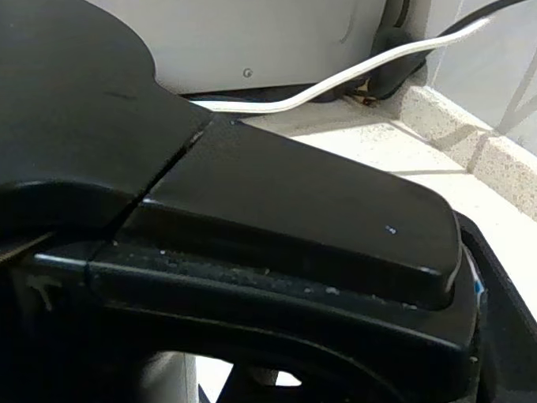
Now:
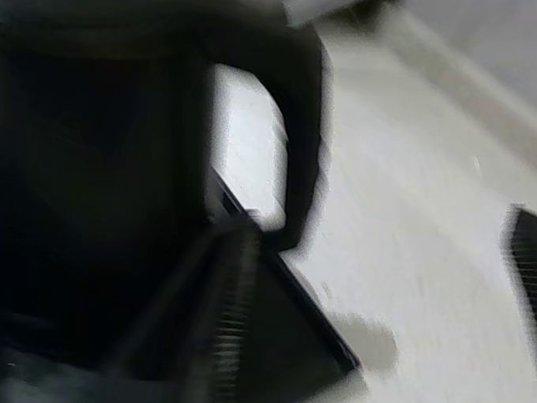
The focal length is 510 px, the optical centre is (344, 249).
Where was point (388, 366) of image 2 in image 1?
out of view
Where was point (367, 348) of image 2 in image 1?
out of view
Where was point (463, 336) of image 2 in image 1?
out of view
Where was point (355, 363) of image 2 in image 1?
out of view
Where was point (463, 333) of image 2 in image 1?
out of view
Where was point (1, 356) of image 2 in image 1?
out of view
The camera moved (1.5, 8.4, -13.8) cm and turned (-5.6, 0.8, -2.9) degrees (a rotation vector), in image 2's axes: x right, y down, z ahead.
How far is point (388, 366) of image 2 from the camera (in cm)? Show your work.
Same point in image 1: out of view, so can't triangulate
Depth ≈ 34.1 cm
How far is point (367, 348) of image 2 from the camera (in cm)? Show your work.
Same point in image 1: out of view, so can't triangulate
Depth ≈ 34.7 cm
